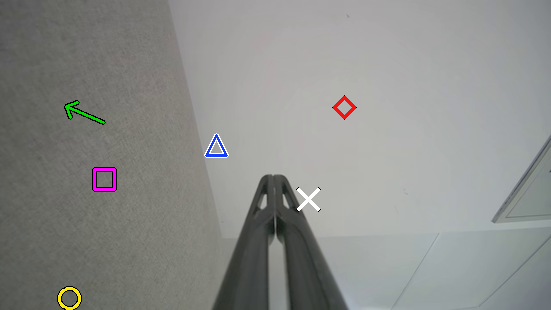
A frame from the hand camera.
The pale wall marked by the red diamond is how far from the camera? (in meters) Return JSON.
{"value_m": 0.559}
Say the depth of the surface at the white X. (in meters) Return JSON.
{"value_m": 0.723}
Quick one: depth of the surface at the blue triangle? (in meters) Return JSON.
{"value_m": 0.645}
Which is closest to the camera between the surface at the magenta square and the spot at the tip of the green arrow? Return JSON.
{"value": "spot at the tip of the green arrow"}
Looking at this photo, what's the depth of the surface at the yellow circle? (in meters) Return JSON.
{"value_m": 0.143}
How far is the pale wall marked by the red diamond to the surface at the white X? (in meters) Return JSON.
{"value_m": 0.333}
